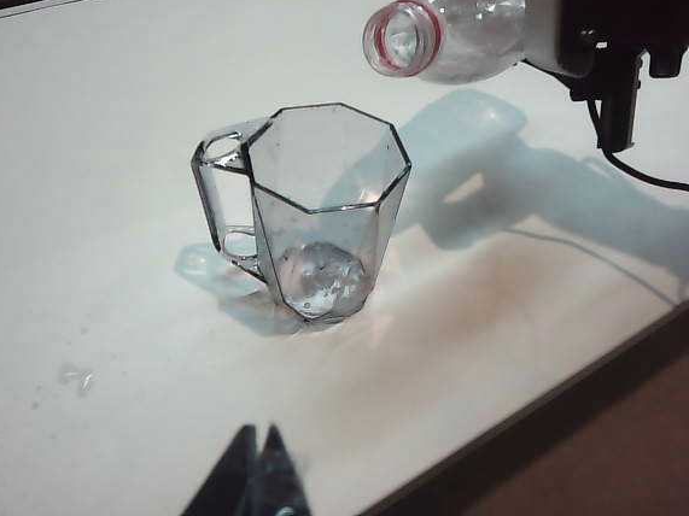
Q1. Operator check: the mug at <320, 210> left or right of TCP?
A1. Right.

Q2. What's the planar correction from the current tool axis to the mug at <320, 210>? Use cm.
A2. Right 1.1 centimetres; down 3.2 centimetres.

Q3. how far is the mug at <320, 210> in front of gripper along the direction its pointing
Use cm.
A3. About 15.2 centimetres.

